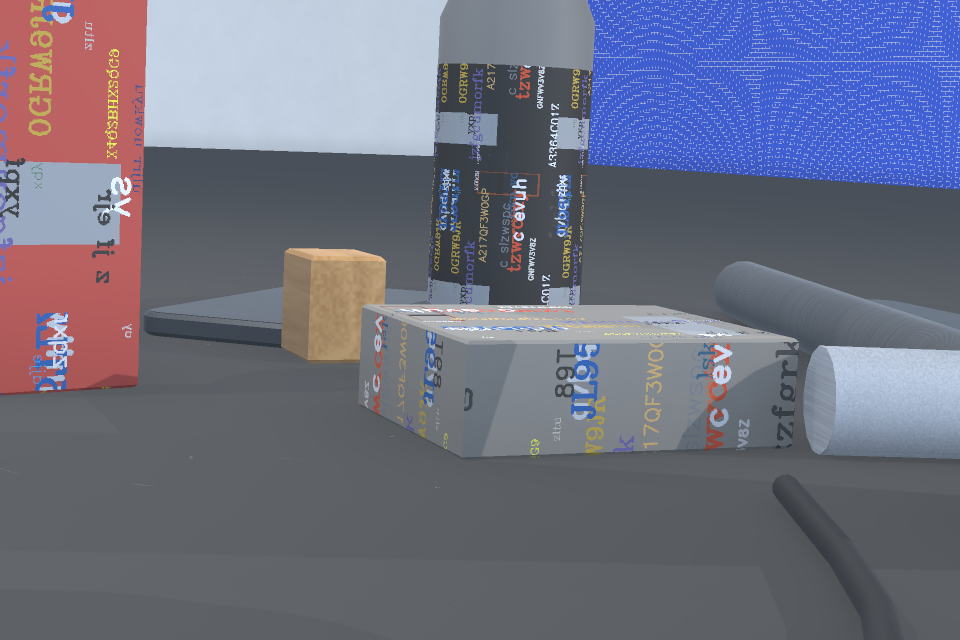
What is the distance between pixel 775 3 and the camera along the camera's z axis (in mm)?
3819

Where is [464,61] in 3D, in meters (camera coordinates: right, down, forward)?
(-0.005, -0.086, 0.553)

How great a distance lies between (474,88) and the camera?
0.55 meters

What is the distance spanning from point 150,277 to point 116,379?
32.3cm

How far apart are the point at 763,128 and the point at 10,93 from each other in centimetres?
354.0

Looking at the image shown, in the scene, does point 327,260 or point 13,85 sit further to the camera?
point 327,260

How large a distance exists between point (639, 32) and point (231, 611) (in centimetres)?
399.9

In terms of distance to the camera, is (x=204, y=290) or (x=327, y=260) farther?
(x=204, y=290)

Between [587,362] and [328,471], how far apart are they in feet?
0.23

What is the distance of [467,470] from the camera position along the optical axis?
0.37 metres

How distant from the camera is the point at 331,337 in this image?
52.2cm

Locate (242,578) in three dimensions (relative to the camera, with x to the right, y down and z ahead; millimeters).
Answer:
(-39, 43, 275)

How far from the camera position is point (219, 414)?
425 millimetres

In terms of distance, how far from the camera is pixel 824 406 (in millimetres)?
406

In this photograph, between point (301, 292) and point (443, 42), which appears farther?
point (443, 42)

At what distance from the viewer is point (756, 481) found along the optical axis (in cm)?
37.3

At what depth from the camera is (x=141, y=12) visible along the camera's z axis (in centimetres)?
44.8
